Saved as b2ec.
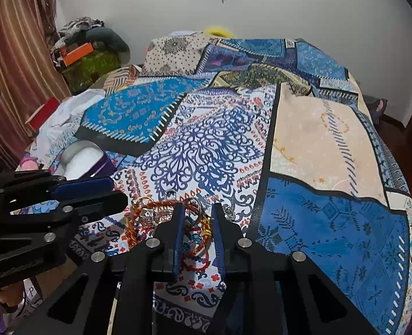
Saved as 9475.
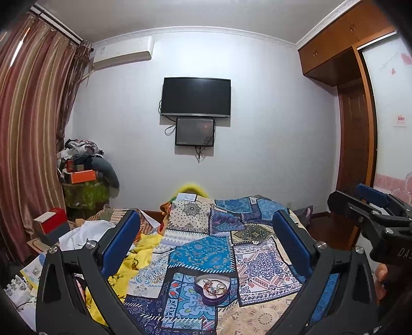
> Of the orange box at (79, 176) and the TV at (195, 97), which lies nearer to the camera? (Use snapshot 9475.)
the orange box
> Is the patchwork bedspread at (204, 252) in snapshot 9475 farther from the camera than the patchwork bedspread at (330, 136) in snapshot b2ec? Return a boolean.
true
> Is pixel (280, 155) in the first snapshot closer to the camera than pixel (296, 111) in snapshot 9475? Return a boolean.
true
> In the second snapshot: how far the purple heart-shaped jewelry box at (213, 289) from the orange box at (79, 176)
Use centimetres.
150.2 cm
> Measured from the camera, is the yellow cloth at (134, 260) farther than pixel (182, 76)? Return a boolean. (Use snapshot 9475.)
false
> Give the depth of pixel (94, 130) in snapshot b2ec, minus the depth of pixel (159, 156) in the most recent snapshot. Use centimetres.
-140.6 cm
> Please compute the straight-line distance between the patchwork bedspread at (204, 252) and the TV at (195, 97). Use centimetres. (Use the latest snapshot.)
148.4 cm
